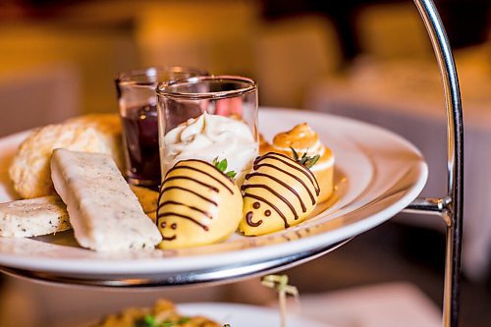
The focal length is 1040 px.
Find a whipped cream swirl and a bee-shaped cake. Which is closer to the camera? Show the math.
Whipped cream swirl: at (211, 143), depth ≈ 49.2 cm
Bee-shaped cake: at (197, 205), depth ≈ 44.1 cm
Depths: 44.1 < 49.2
Closer: bee-shaped cake
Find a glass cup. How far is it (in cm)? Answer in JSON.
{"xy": [143, 119], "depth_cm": 55.1}
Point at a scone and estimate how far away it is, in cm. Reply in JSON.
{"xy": [40, 155], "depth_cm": 52.3}
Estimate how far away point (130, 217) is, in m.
0.438
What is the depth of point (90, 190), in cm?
45.8
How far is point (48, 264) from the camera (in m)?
0.410
